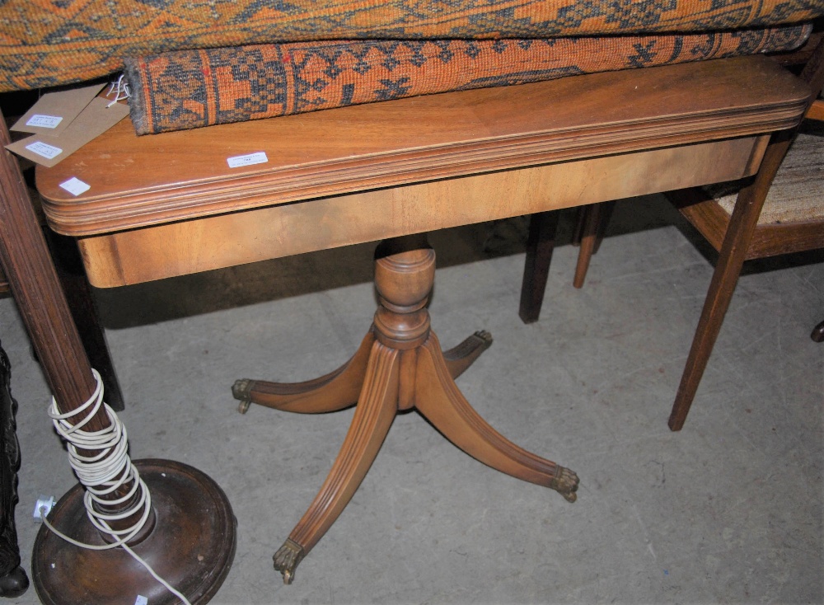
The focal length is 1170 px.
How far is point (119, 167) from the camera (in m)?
1.186
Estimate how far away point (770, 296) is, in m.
2.324
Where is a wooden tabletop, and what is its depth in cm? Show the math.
Location: (412, 143)
Endpoints: (43, 194), (804, 85)
Span in pixels = √((804 - 43)² + (194 - 85)²) = 769 px
Physical span ≈ 81.7 cm
Depth = focal length × physical span / span in pixels = 1170 × 81.7 / 769 = 124.3 cm
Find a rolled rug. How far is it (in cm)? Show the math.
Location: (392, 70)
Endpoints: (130, 100), (807, 35)
Span in pixels = √((807 - 130)² + (100 - 35)²) = 680 px
Physical span ≈ 72.6 cm
Depth = focal length × physical span / span in pixels = 1170 × 72.6 / 680 = 124.9 cm
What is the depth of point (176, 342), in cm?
217.7
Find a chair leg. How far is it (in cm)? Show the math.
Location: (728, 275)
Endpoints: (671, 429), (777, 134)
Span in pixels = √((777 - 671)² + (429 - 134)²) = 313 px
Physical span ≈ 47.1 cm
Depth = focal length × physical span / span in pixels = 1170 × 47.1 / 313 = 176.1 cm
